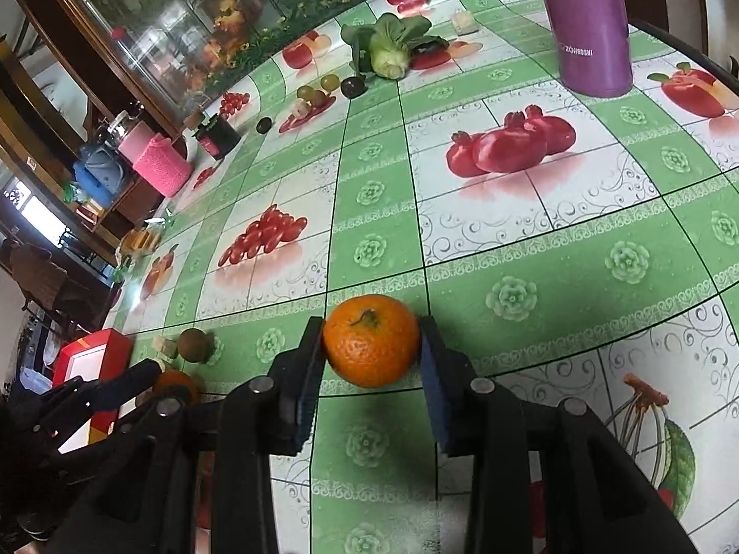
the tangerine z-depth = 9.9 centimeters.
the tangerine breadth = 3.3 centimeters.
